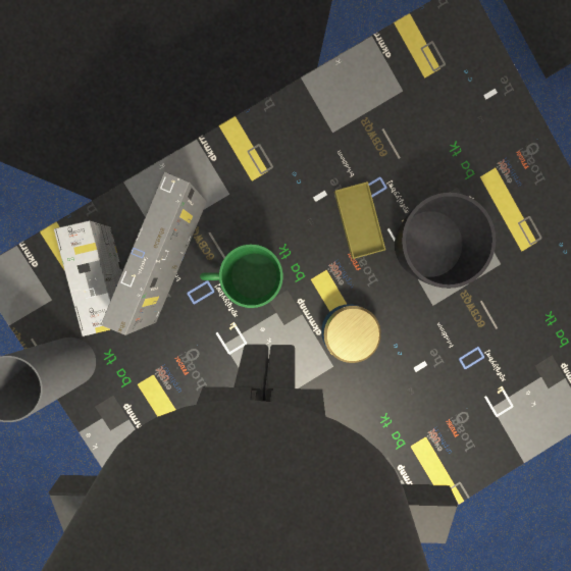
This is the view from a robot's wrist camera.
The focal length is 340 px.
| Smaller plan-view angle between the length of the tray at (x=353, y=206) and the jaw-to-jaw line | 74° |
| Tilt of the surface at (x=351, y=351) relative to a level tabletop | 0° |
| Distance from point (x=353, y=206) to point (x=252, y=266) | 0.182 metres |
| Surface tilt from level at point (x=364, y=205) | 1° |
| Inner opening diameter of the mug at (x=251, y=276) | 0.076 metres |
